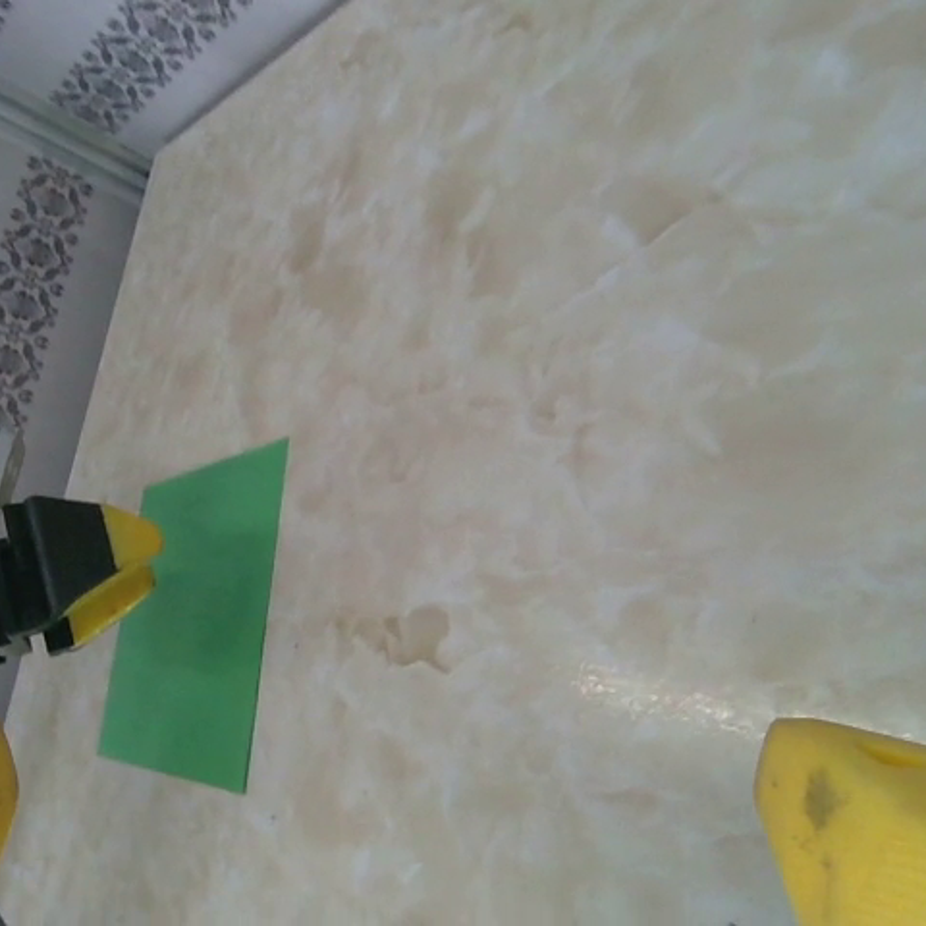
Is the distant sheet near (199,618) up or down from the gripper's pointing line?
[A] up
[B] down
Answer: [B] down
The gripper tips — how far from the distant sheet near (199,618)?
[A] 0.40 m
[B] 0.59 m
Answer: [A] 0.40 m
